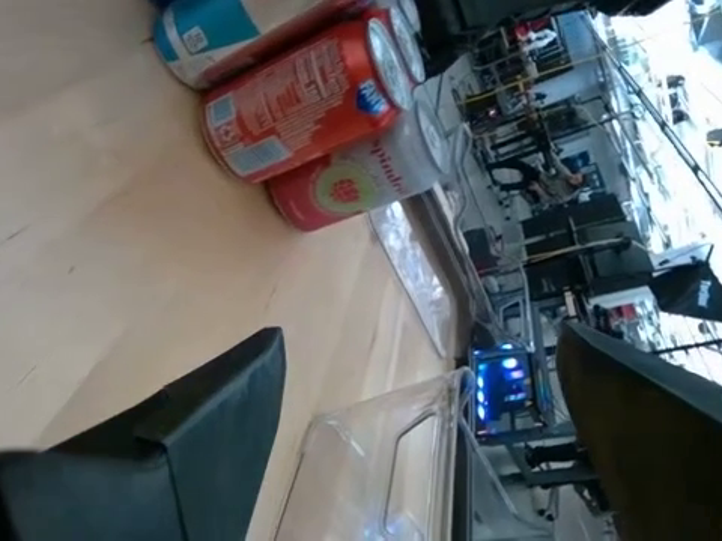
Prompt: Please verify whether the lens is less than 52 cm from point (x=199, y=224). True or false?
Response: true

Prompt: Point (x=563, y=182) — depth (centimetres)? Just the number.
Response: 410.7

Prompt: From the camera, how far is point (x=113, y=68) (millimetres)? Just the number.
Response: 254

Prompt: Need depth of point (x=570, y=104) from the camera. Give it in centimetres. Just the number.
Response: 425.8

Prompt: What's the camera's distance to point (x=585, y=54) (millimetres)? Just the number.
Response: 4131

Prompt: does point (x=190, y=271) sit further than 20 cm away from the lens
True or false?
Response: true

